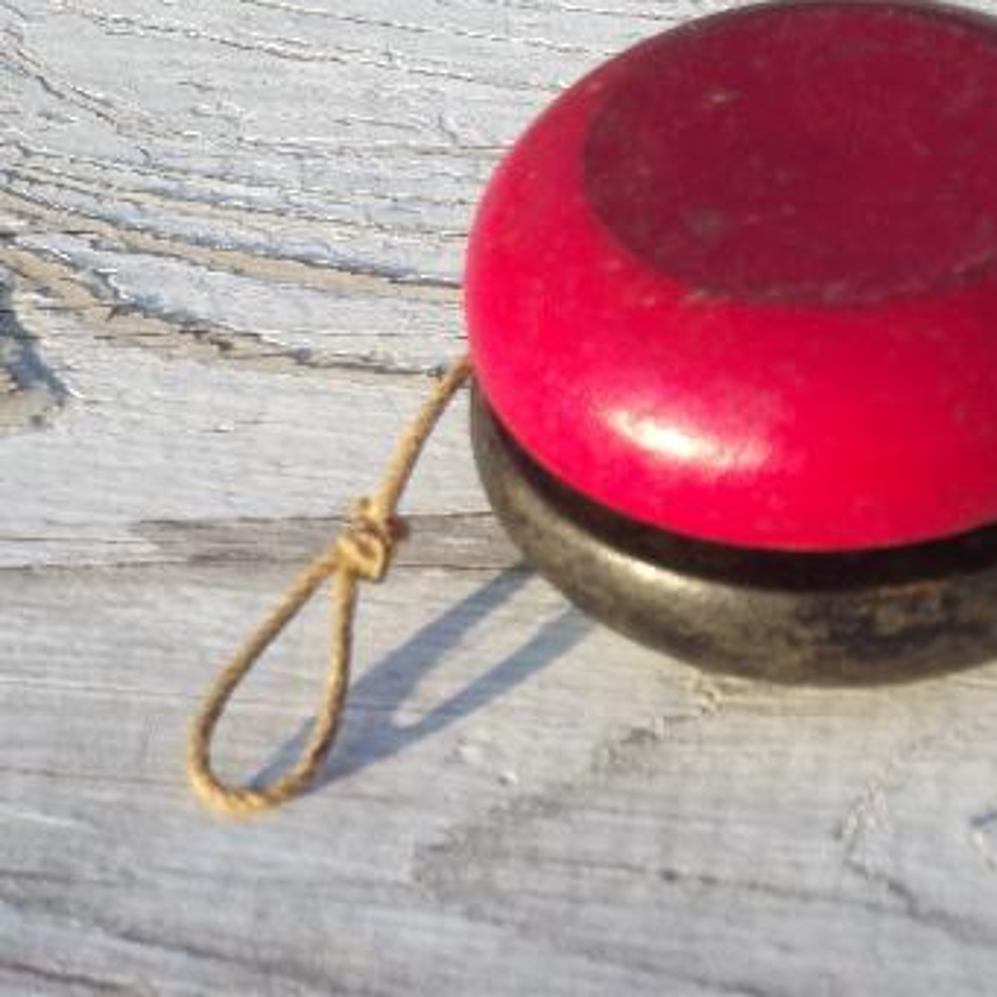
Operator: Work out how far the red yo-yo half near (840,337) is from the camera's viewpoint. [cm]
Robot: about 23.8 centimetres
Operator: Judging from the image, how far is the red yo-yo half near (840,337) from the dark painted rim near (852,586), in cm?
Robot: about 2.0 centimetres
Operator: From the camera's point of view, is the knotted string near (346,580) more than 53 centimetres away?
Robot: no
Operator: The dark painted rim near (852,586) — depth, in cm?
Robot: about 24.6 centimetres
